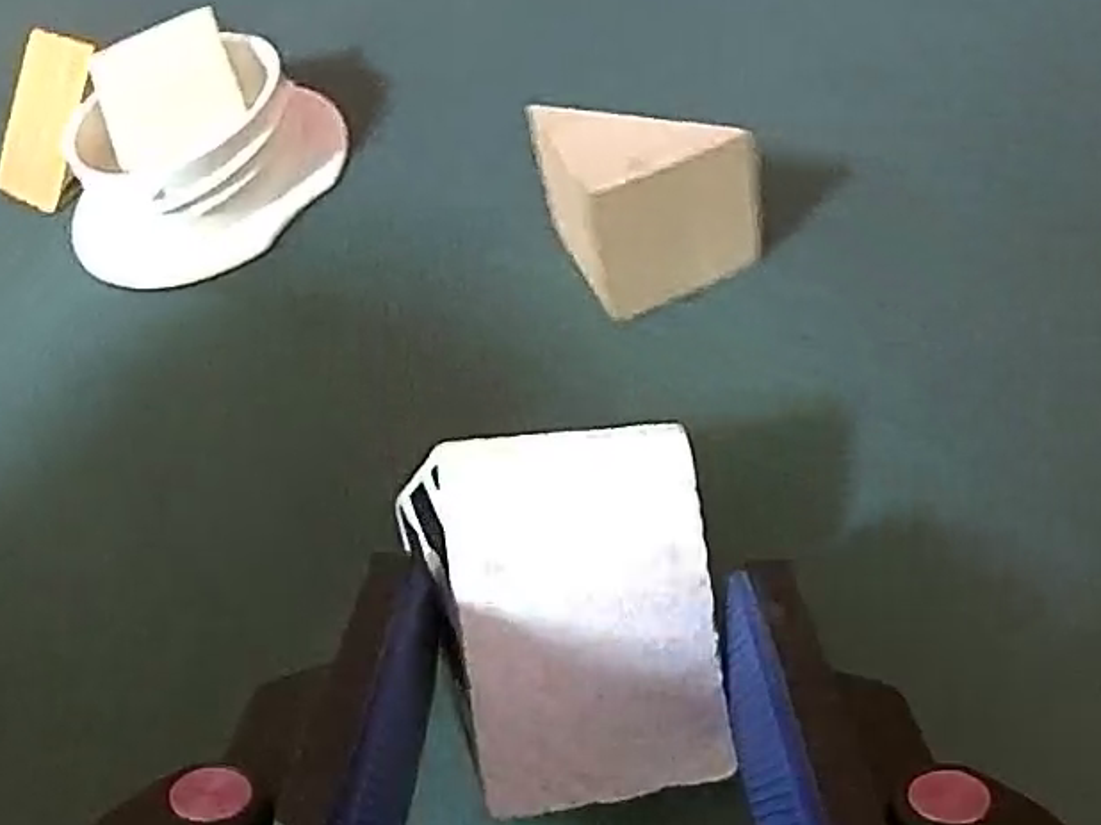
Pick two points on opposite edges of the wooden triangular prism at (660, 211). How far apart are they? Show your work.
True span ≈ 3.2 cm
Endpoints: (637, 117), (683, 298)
Span in the image = √((683 − 637)² + (298 − 117)²) = 187 px
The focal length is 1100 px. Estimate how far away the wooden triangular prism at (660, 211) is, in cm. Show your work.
Depth = focal length × true span ÷ span in the image = 1100 × 3.2 ÷ 187 = 18.8 cm
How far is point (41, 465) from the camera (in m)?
0.186
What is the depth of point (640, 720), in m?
0.114
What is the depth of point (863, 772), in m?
0.081
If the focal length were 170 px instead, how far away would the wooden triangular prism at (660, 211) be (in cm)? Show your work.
Depth = focal length × true span ÷ span in the image = 170 × 3.2 ÷ 187 = 2.9 cm
